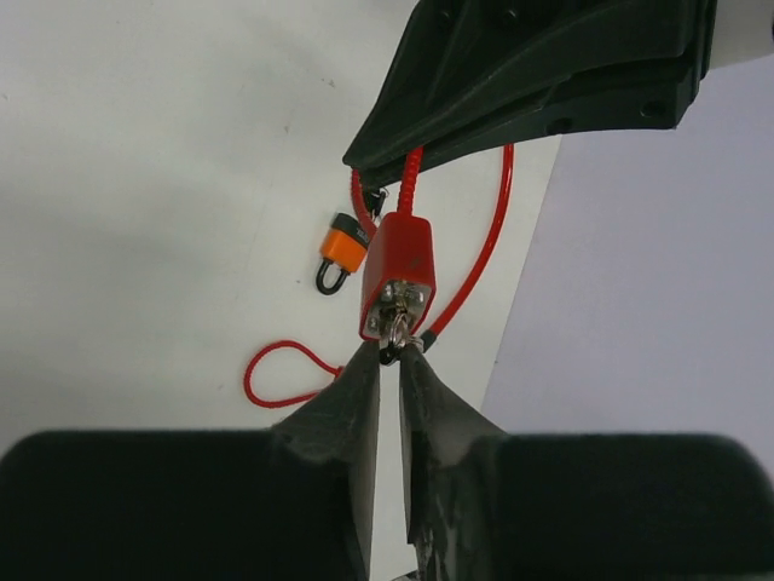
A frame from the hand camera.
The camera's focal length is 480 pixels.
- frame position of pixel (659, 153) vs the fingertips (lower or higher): higher
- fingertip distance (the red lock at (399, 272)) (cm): 2.8
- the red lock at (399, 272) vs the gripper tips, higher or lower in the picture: higher
